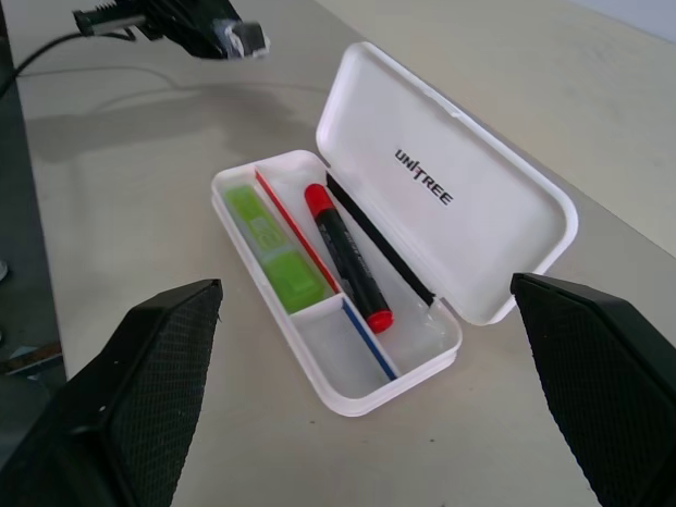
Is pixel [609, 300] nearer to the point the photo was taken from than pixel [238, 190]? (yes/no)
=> yes
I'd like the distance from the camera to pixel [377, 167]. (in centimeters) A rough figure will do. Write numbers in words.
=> thirty centimetres
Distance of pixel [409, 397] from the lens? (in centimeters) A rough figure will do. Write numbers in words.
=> twenty-three centimetres
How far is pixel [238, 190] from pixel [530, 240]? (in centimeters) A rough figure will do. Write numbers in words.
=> nineteen centimetres
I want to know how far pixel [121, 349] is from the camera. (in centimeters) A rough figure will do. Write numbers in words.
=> seven centimetres
